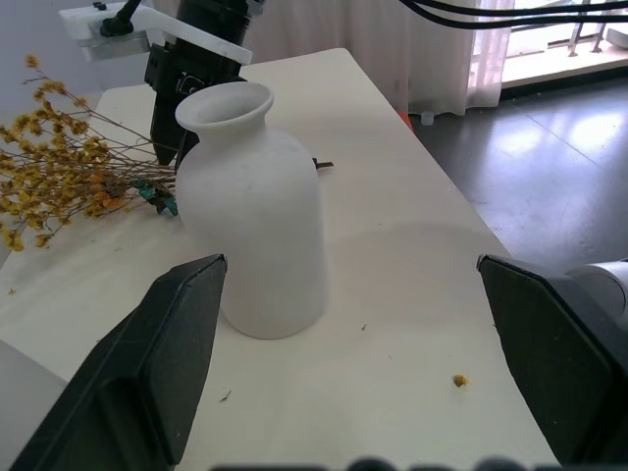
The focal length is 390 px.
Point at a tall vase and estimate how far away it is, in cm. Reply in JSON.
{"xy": [247, 182], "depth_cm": 19.2}
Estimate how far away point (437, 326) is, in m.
0.243
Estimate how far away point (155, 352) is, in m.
0.062
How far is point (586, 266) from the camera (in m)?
0.313
